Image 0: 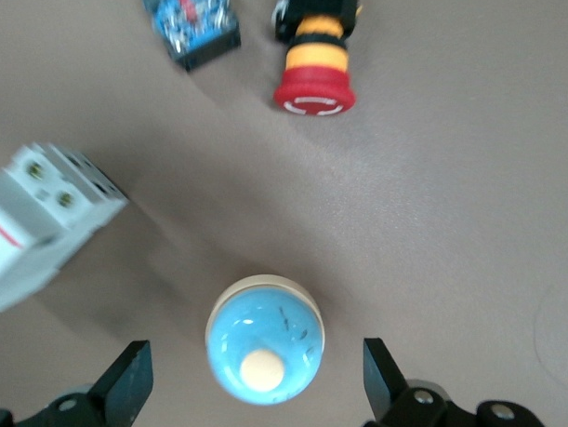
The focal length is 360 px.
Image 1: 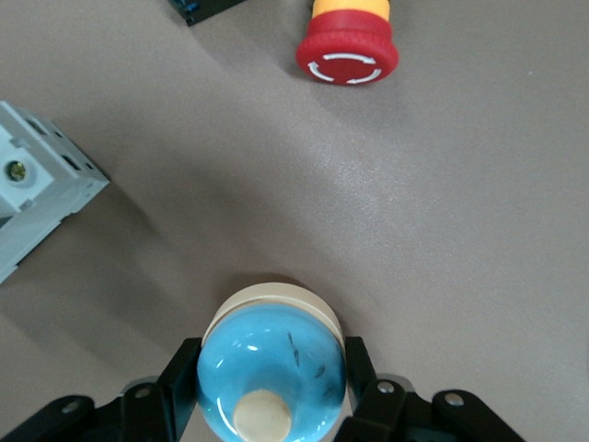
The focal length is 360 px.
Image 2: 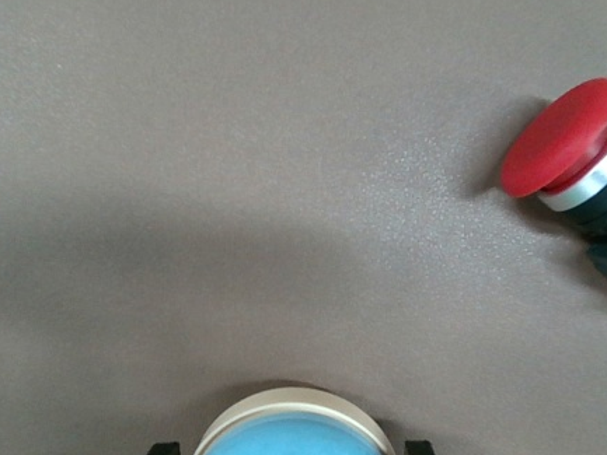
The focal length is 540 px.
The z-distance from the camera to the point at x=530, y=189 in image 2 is 14.2 centimeters.
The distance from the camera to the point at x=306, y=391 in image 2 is 15.3 centimeters.
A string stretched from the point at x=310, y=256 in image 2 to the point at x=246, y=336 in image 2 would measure 3.1 centimeters.
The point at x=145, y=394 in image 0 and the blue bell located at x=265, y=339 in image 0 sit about 5.4 centimeters from each other.
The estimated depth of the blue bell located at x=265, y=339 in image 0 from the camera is 16.5 centimeters.
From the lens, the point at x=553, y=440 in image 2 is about 16.4 centimeters away.
